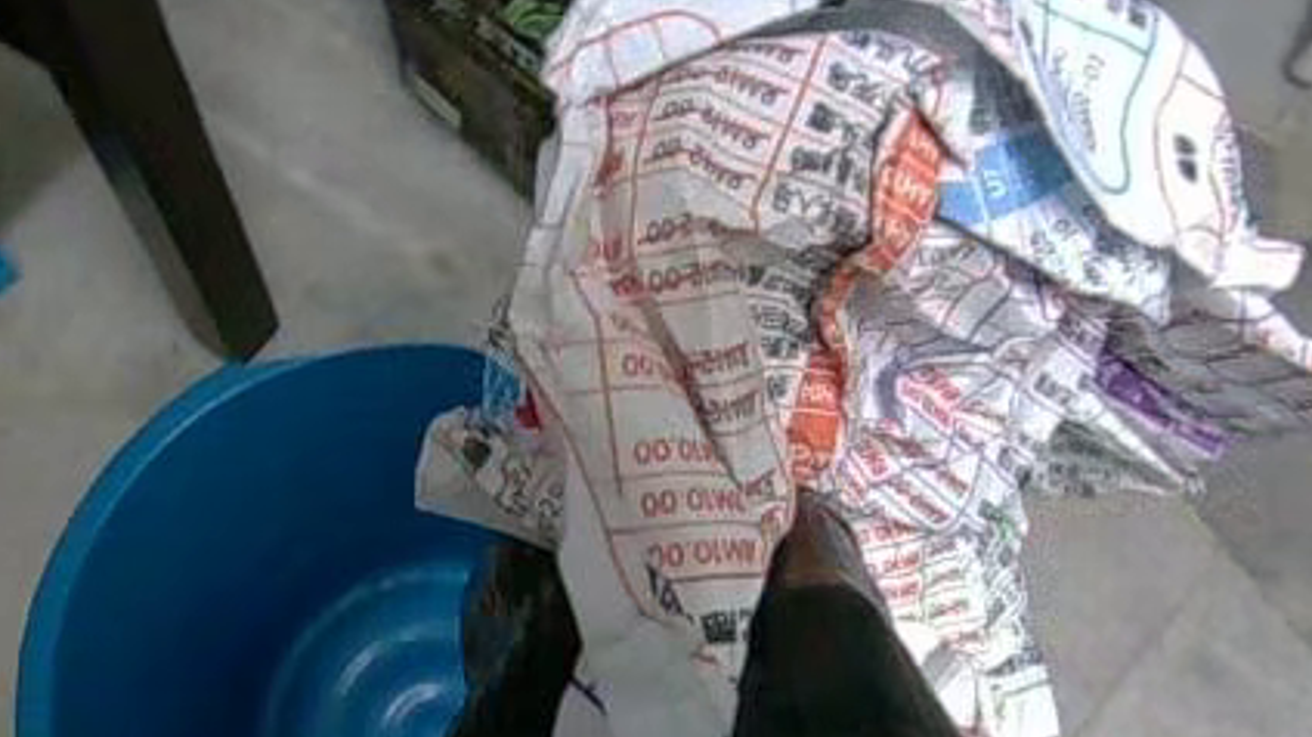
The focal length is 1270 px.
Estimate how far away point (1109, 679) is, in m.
0.699
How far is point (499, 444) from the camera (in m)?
0.090
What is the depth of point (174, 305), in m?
0.698
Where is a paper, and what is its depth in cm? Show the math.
Pixel: (895, 236)
Opposite edges: (501, 526), (1236, 154)
Span in pixels = sqrt((1236 - 501)**2 + (526 - 154)**2) = 824 px
Actual span ~ 6.1 cm
Depth = focal length * actual span / span in pixels = 1270 * 6.1 / 824 = 9.4 cm
